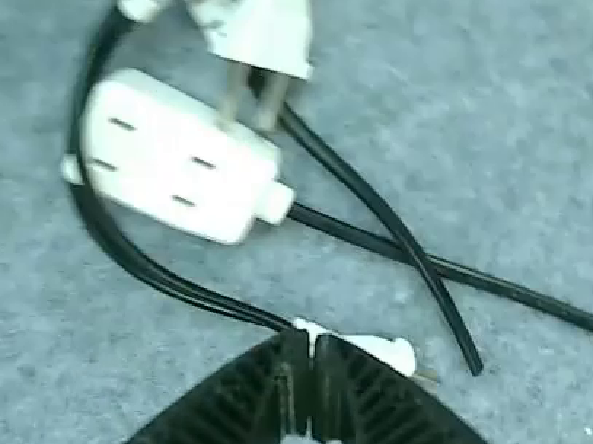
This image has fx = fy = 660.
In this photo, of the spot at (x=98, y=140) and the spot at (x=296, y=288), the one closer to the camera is the spot at (x=98, y=140).
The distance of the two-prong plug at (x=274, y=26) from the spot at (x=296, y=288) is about 8 centimeters.
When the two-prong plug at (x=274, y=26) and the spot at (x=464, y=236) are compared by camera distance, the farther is the spot at (x=464, y=236).
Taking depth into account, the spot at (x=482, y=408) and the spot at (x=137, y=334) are 12 centimeters apart.
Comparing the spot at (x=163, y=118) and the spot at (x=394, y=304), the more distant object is the spot at (x=394, y=304).
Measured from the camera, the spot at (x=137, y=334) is 22 centimeters away.
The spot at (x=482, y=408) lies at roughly 22 centimeters from the camera.
